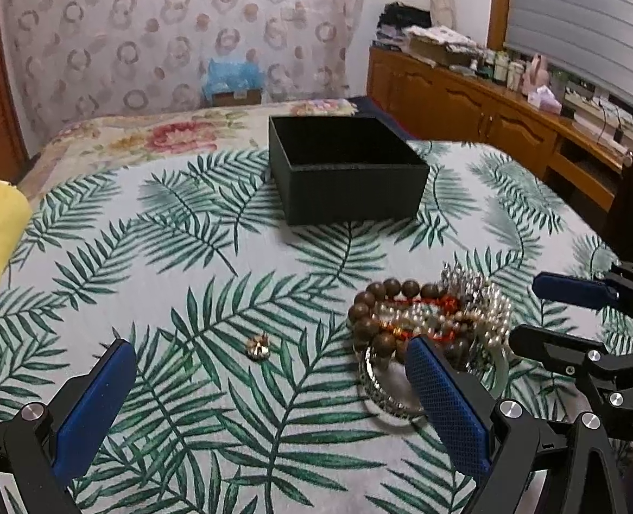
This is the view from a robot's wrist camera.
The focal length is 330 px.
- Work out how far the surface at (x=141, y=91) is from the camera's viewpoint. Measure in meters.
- 1.674 meters.
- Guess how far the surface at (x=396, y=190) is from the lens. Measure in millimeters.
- 284 millimeters.
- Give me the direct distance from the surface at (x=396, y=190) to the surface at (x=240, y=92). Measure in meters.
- 1.818 meters.
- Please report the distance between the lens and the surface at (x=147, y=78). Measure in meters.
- 1.638 meters.
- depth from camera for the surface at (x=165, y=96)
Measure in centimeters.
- 176.6 centimeters.
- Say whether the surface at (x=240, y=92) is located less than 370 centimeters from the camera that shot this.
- Yes.
